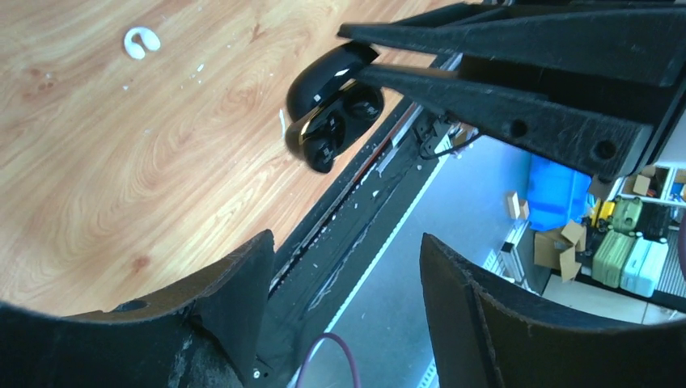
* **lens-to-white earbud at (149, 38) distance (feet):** 1.0
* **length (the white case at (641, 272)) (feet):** 1.7
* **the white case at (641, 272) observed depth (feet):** 10.4
